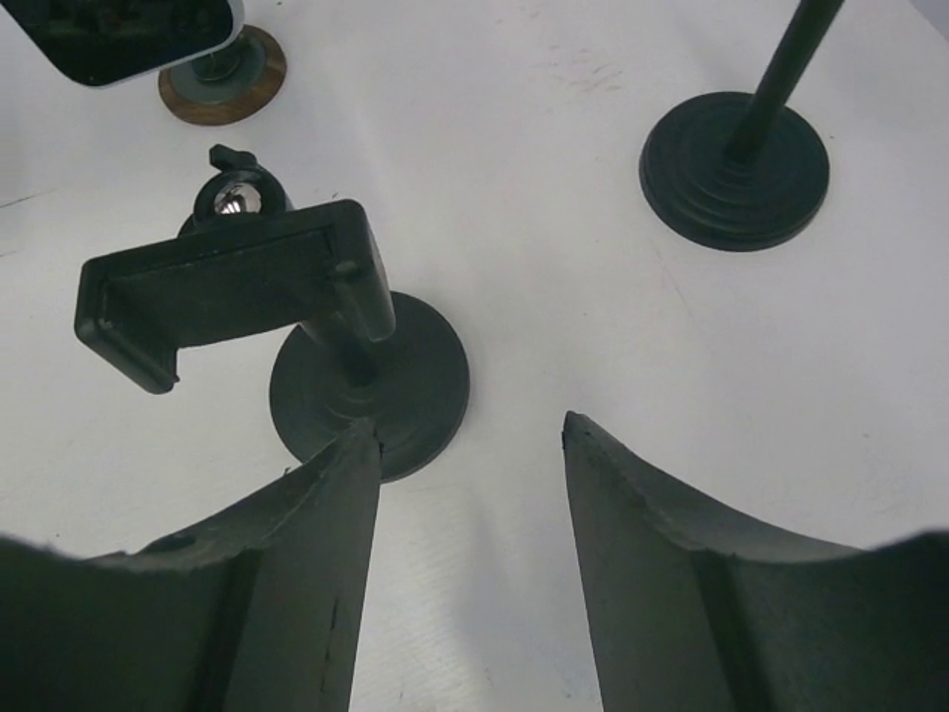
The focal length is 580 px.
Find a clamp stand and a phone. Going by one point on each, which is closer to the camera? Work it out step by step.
Clamp stand: pixel (215, 89), depth ≈ 40.5 cm
Phone: pixel (104, 43), depth ≈ 17.7 cm
Comparison: 17.7 < 40.5
Closer to the camera: phone
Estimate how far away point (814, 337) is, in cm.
32.5
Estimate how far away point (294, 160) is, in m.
0.391
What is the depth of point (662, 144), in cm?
36.1
